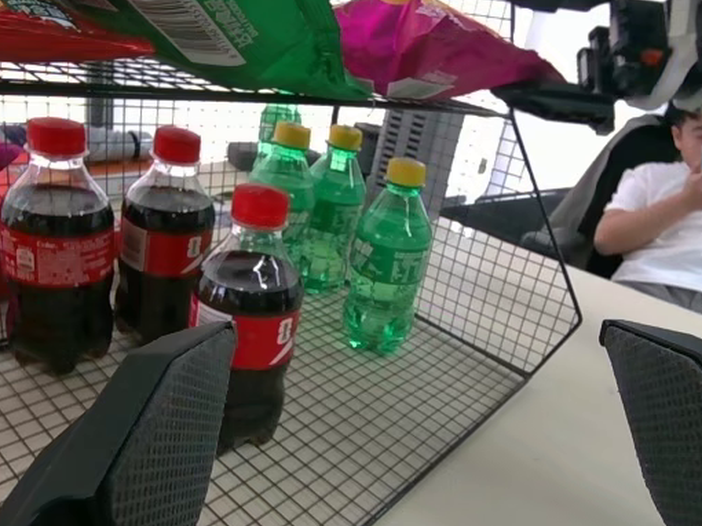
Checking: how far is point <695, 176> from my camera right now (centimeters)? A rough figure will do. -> 104 centimeters
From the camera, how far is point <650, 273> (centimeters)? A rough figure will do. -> 115 centimeters
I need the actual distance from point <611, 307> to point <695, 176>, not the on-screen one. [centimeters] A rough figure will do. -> 57 centimeters
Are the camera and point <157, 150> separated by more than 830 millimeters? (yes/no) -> no
